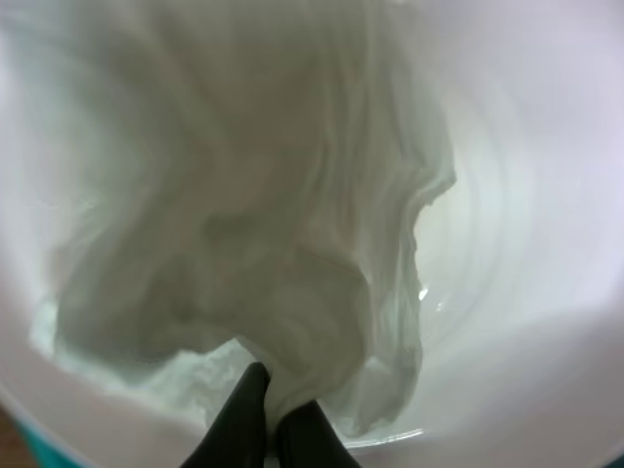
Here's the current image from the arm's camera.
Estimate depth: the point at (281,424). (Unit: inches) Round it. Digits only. 3
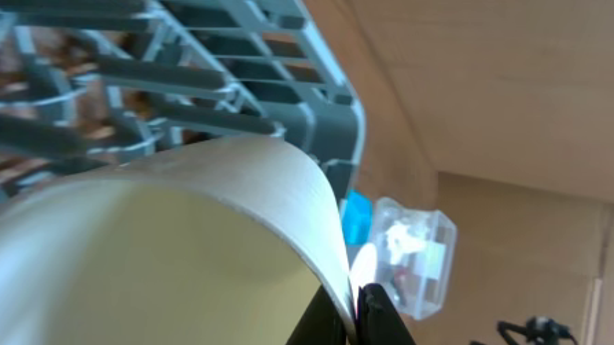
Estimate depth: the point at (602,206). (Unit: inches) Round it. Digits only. 45
